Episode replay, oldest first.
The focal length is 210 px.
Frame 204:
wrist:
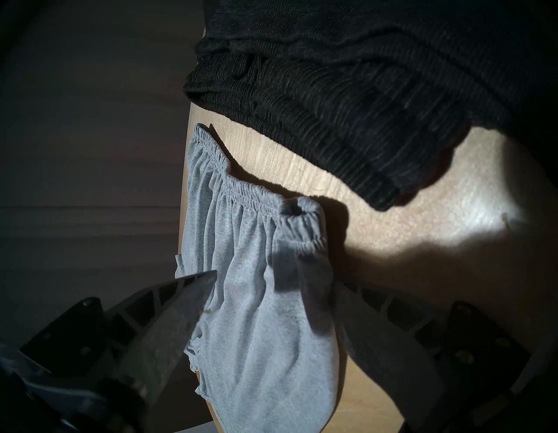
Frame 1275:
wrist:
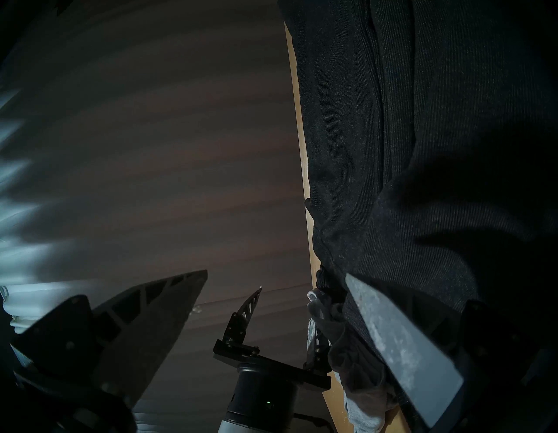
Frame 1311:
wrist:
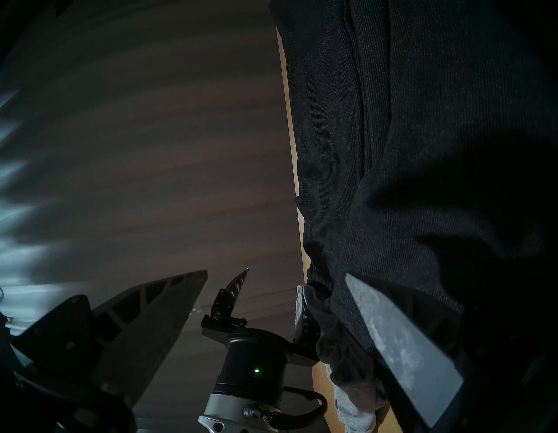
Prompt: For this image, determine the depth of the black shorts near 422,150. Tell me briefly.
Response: Roughly 10.3 cm.

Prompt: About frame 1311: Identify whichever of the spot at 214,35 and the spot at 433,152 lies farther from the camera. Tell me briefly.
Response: The farther one is the spot at 214,35.

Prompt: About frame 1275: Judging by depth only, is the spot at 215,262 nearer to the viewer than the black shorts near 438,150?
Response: no

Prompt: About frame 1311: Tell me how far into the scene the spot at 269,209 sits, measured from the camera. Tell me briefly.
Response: It's about 99.7 cm away.

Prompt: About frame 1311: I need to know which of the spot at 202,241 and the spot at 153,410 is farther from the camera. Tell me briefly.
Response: That would be the spot at 153,410.

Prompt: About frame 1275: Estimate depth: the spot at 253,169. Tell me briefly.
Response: It's about 92.3 cm away.

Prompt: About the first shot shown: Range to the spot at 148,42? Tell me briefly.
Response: Depth: 62.3 cm.

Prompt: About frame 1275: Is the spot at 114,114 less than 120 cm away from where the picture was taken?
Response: yes

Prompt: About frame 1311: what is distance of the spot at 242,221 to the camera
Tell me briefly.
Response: I'd say 98.9 cm.

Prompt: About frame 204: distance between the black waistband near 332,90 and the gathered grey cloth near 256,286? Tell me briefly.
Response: approx 13.4 cm

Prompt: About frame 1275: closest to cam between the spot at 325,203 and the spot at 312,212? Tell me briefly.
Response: It looks like the spot at 325,203 is nearer.

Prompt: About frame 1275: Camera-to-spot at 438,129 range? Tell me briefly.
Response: Its depth is about 9.3 cm.

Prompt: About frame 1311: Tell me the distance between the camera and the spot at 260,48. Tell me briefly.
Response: It's 79.9 cm away.

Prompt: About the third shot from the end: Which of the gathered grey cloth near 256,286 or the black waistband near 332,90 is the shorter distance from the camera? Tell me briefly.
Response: It looks like the black waistband is nearer.

